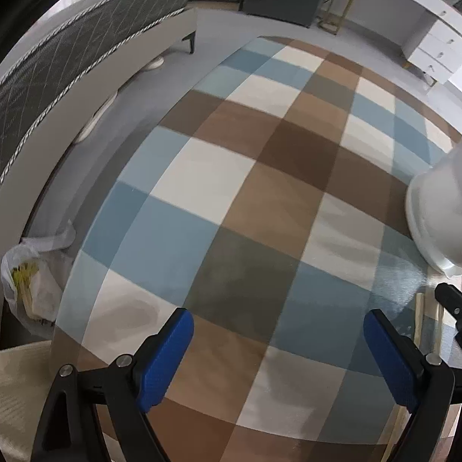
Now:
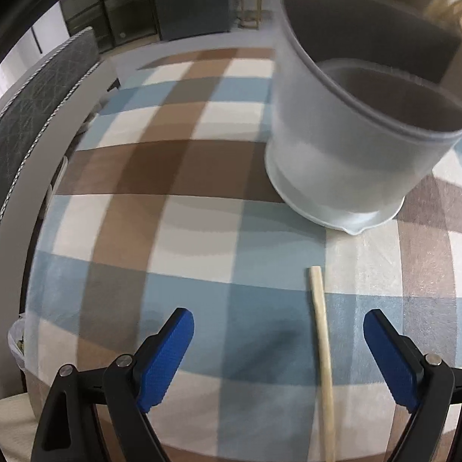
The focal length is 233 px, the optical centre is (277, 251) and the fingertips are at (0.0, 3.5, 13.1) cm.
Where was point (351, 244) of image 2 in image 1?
[439, 283]
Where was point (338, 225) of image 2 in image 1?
[442, 269]
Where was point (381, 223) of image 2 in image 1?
[460, 274]
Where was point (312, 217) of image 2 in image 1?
[430, 258]
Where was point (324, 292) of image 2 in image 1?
[423, 314]
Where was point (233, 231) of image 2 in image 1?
[376, 248]
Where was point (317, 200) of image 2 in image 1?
[444, 251]
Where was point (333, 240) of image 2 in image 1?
[430, 276]
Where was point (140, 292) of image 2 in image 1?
[291, 277]
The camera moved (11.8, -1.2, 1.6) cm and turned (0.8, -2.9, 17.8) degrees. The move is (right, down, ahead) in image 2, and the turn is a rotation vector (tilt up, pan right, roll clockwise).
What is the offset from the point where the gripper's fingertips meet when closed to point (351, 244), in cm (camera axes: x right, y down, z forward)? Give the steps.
Match in image 1: (439, 283)
Lens distortion: too large to triangulate
Estimated depth ≈ 16.5 cm
Right of the camera ≈ 5.5 cm
Down from the camera ≈ -0.5 cm
From the fingertips = (right, down, depth) - fingertips = (5.5, -0.5, 16.5) - (0.0, 3.5, 13.1) = (5.5, -4.0, 3.4) cm
Is that point where the fingertips would close? no
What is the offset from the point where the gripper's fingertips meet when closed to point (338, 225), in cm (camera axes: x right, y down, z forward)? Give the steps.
Match in image 1: (442, 269)
Lens distortion: too large to triangulate
Estimated depth ≈ 15.0 cm
Right of the camera ≈ 4.1 cm
Down from the camera ≈ -1.7 cm
From the fingertips = (right, down, depth) - fingertips = (4.1, -1.7, 15.0) - (0.0, 3.5, 13.1) = (4.1, -5.2, 1.9) cm
Is that point where the fingertips would close? no
